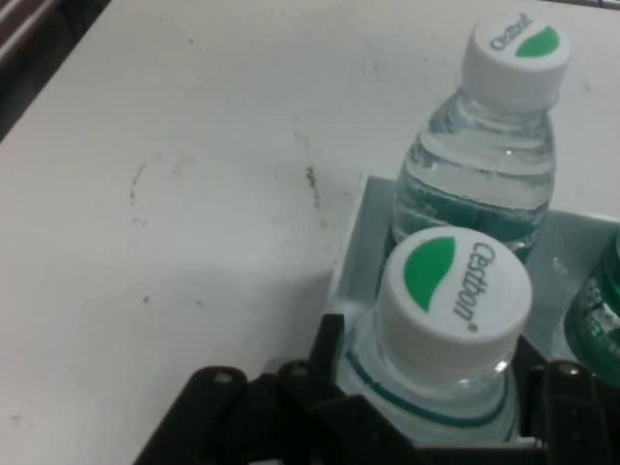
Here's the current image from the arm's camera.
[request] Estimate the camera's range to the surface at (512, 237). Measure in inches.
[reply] Roughly 9.3 in.
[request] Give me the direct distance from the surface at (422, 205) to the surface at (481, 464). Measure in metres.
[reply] It comes to 0.143 m.
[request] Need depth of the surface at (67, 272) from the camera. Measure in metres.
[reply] Maybe 0.371 m.
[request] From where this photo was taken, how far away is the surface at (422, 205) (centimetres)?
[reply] Maybe 24.1 cm.
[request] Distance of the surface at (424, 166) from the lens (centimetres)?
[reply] 23.5 cm.
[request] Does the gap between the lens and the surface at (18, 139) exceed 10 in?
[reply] Yep
